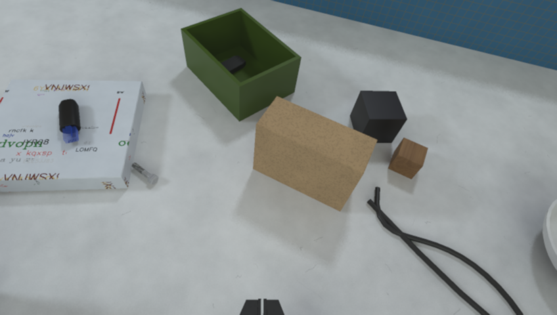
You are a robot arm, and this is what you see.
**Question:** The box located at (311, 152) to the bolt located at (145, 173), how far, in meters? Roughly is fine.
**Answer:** 0.17

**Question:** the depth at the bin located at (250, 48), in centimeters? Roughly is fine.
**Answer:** 45

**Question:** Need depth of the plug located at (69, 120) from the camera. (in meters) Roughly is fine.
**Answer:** 0.32

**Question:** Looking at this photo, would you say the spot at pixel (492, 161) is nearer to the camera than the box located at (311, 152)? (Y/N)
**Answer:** N

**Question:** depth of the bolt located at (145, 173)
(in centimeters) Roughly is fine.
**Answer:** 33

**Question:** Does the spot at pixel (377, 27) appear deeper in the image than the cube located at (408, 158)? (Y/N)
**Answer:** Y

